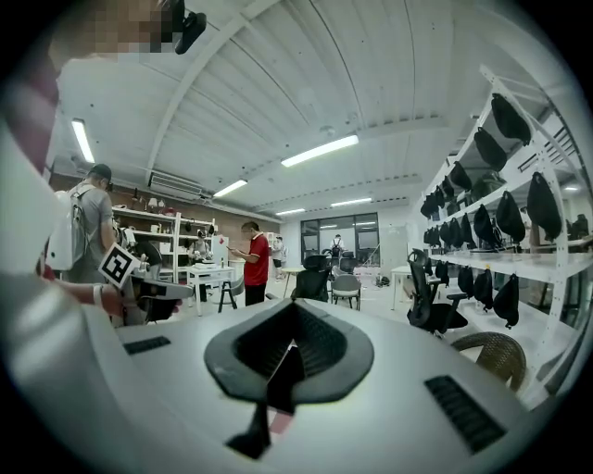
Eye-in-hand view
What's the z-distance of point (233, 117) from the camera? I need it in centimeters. approx. 147.9 cm
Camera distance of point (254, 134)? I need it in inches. approx. 73.1 in
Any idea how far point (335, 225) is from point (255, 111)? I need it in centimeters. approx. 411.7 cm
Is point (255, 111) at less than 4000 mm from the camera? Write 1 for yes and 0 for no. 1
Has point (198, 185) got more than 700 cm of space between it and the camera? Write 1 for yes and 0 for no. 0
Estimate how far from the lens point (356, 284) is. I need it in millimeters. approx. 1968 mm
